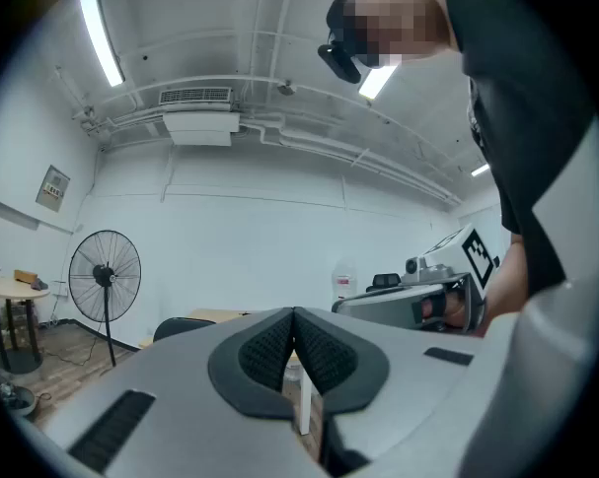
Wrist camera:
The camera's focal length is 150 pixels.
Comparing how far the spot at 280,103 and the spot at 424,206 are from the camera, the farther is the spot at 424,206.
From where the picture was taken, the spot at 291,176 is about 7.1 ft away.
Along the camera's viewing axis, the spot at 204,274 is 5.1 ft out.
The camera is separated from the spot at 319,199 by 7.3 ft.
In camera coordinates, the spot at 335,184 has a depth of 7.8 ft.
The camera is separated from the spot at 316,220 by 7.0 ft.
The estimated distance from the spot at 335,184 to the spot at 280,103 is 4.9 ft.
